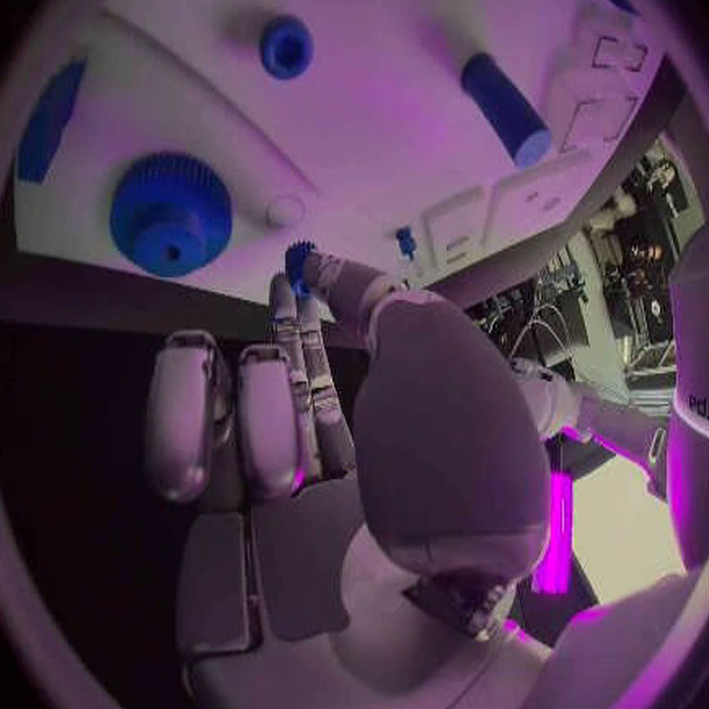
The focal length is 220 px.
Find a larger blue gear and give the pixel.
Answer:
(171, 212)

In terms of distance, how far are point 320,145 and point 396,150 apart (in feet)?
0.14

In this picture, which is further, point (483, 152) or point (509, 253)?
point (509, 253)

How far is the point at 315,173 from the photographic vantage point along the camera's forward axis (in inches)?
3.81

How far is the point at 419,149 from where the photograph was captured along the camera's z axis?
96mm

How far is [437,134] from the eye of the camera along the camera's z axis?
0.286ft

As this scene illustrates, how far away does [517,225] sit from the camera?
201 millimetres

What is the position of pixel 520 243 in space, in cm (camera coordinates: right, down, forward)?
(25.3, -13.5, 25.9)

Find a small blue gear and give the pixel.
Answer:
(299, 258)

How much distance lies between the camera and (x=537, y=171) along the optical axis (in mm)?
120

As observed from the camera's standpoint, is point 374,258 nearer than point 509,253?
Yes

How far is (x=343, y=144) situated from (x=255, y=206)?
0.179 feet

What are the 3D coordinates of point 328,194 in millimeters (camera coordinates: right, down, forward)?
(-16, -74, 114)

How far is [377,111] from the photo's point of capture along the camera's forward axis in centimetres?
7.2

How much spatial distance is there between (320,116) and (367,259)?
5.30 inches

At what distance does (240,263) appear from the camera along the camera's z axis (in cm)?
14.1

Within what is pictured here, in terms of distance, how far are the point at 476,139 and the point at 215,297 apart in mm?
226

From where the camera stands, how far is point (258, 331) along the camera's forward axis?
0.28m
